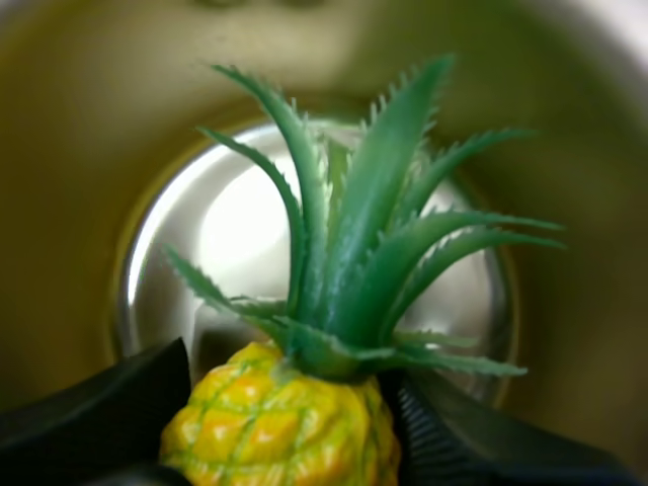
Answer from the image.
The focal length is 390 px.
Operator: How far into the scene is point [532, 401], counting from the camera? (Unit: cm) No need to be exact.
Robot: 13 centimeters
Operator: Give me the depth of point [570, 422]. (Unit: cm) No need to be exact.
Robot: 13 centimeters
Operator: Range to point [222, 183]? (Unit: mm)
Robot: 149 millimeters
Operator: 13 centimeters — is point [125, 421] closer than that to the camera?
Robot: yes
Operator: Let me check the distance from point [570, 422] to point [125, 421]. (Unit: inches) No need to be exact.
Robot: 5 inches
